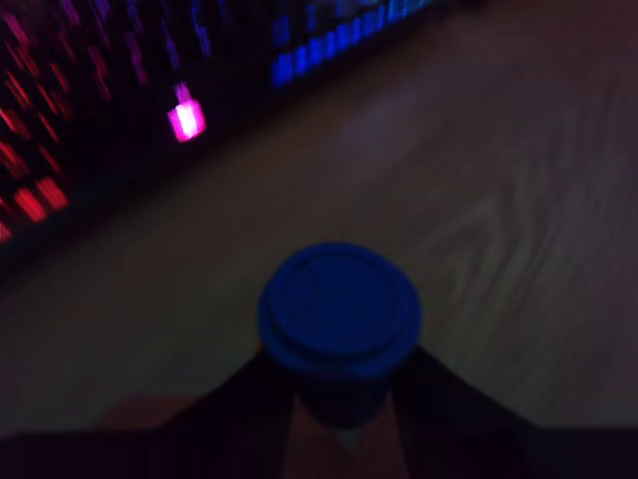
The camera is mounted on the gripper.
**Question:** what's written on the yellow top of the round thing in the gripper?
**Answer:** the top of that round thing is blue, not yellow, and no writing can be made out on it.

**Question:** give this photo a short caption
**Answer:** gripper holding a round object near a glowing keyboard

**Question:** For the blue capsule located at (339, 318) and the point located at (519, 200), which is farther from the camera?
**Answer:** the point located at (519, 200)

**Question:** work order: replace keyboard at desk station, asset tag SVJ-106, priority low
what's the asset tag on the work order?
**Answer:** SVJ-106

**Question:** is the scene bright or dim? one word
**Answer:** dim

